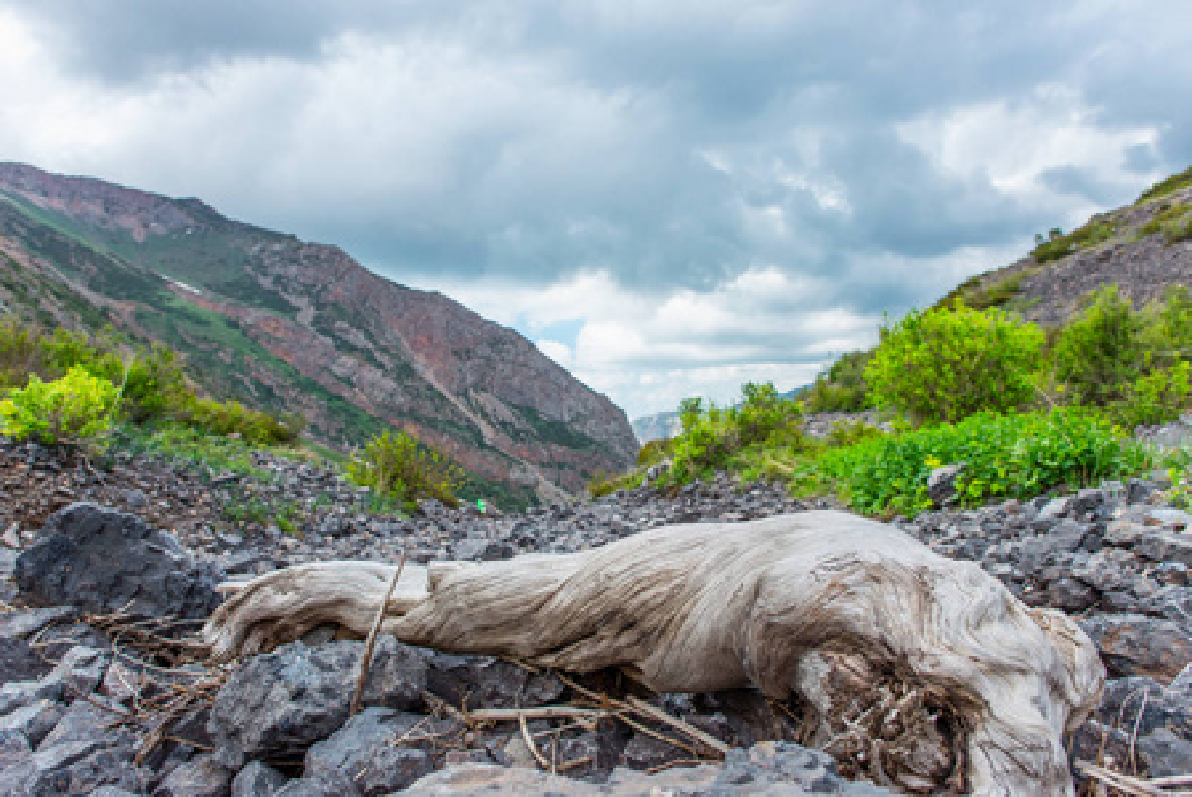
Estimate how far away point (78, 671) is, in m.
2.961
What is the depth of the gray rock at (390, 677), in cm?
249.8
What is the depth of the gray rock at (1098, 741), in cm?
204.3
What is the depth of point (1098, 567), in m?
3.634
